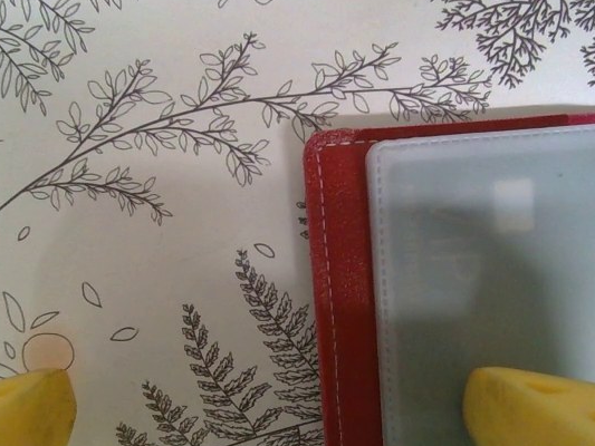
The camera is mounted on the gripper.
camera depth of the surface at (314, 296) = 96 mm.
farther of the surface at (579, 422) and the surface at (498, 191) = The surface at (498, 191).
distance from camera to the surface at (74, 87) = 101 mm.
Euclidean the surface at (498, 191)–the surface at (432, 304) = 27 mm.
camera range to the surface at (432, 304) = 93 mm.
the surface at (132, 182) observed depth = 101 mm.
